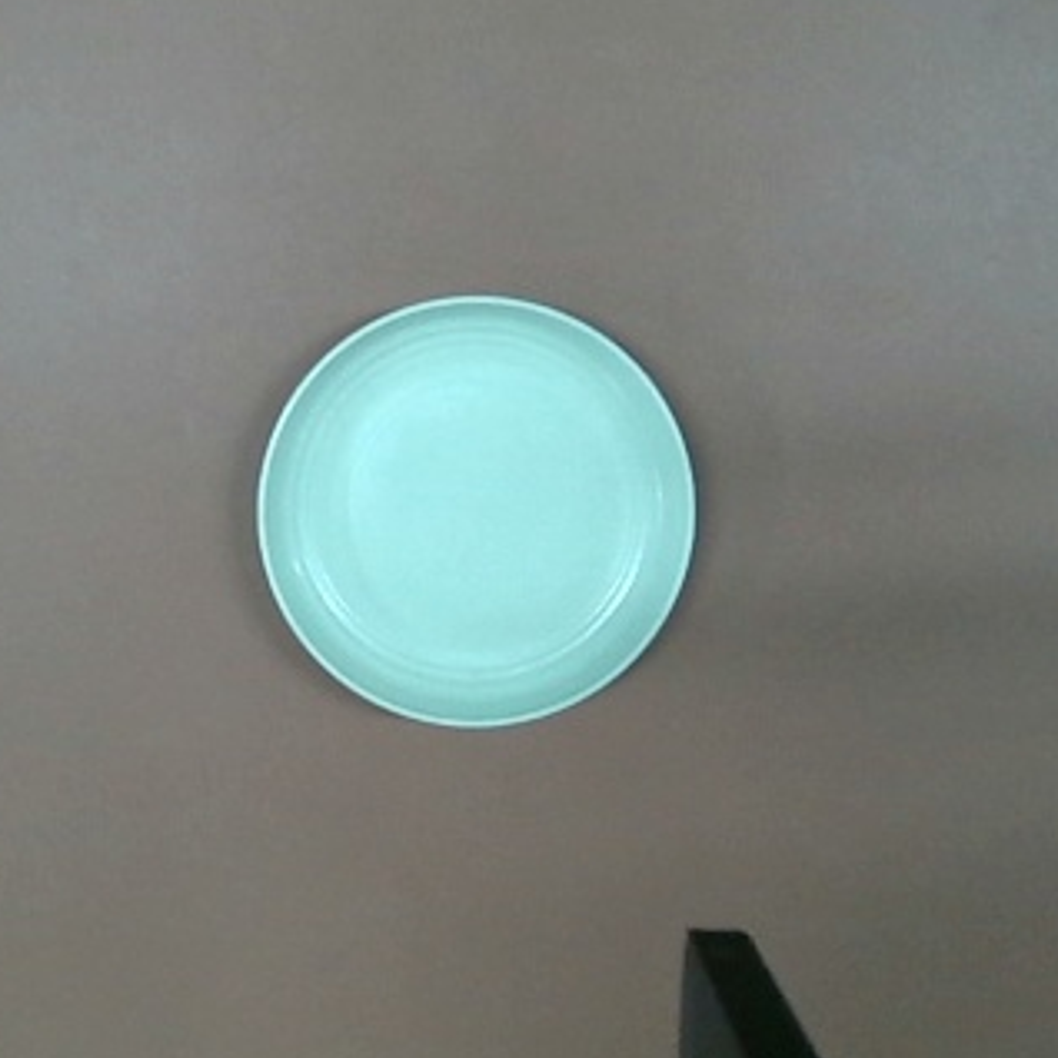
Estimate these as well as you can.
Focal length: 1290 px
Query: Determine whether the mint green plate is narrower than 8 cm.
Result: no
